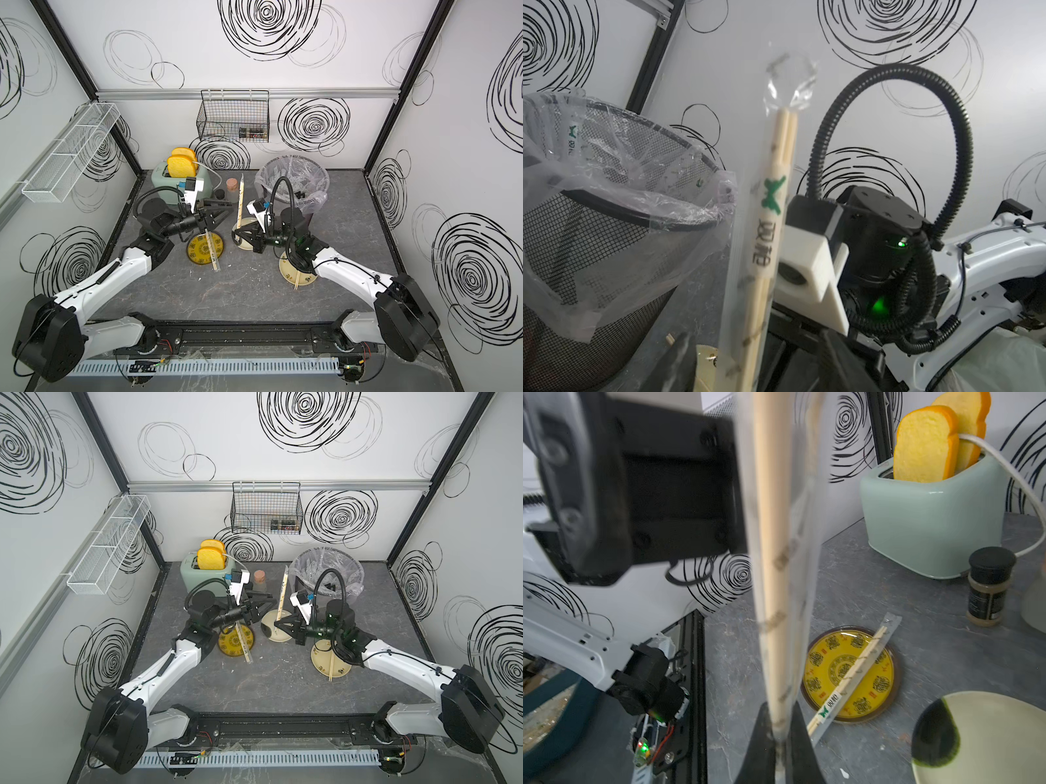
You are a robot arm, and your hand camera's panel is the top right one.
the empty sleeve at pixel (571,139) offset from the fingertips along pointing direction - 0.253 m.
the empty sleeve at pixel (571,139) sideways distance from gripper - 0.216 m left.
